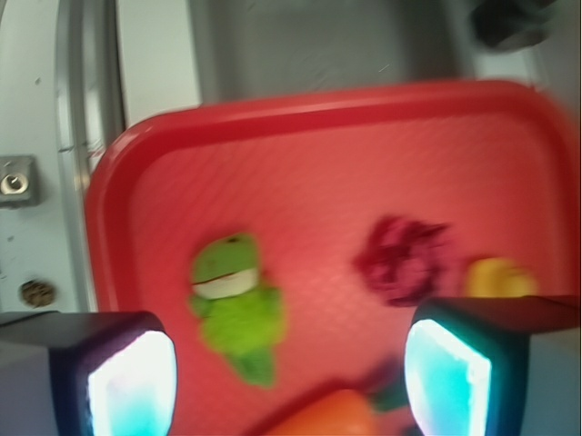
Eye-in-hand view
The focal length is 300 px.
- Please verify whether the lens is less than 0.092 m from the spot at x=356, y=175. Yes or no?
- no
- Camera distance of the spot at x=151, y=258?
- 0.176 m
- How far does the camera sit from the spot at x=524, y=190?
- 0.182 m
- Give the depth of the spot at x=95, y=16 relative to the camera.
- 0.177 m
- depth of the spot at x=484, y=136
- 0.181 m
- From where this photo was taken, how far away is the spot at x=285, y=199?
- 0.178 m
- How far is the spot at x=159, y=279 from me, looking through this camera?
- 0.176 m
